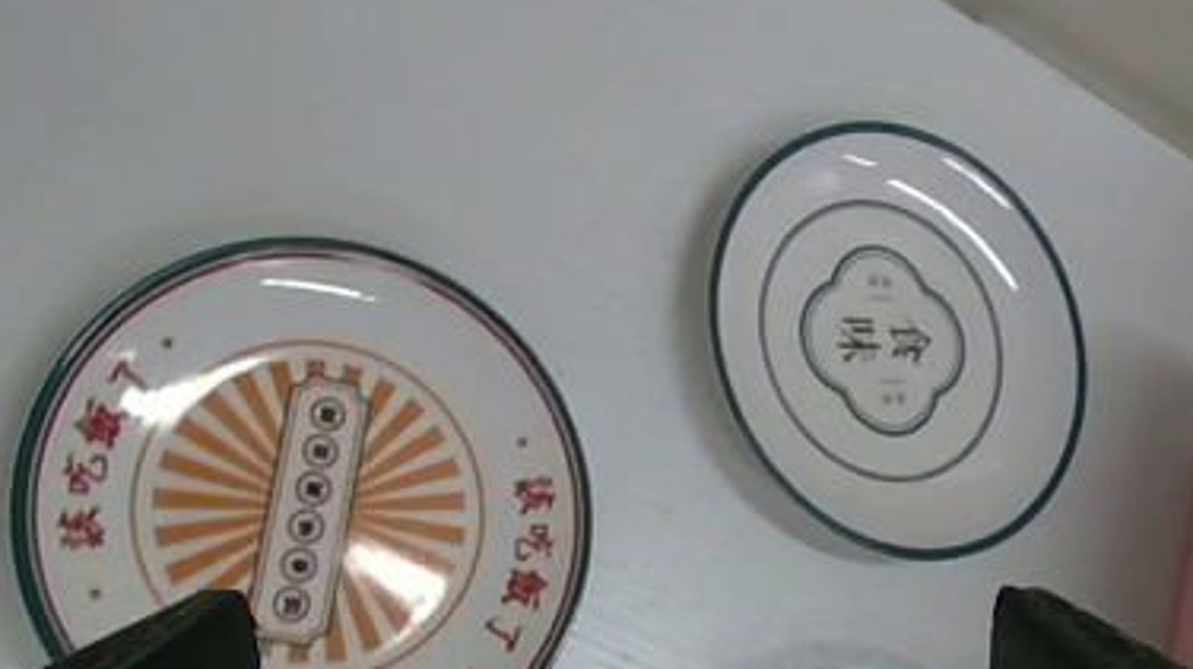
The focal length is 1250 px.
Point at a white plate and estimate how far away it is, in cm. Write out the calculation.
Position in the image: (896, 334)
Edges: (797, 141), (998, 540)
Span in pixels = √((998 - 797)² + (540 - 141)²) = 447 px
Actual span ≈ 18.1 cm
Distance from the camera = focal length · actual span / span in pixels = 1250 · 18.1 / 447 = 50.6 cm
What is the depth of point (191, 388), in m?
0.393
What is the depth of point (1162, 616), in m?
0.548
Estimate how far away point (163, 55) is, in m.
0.410
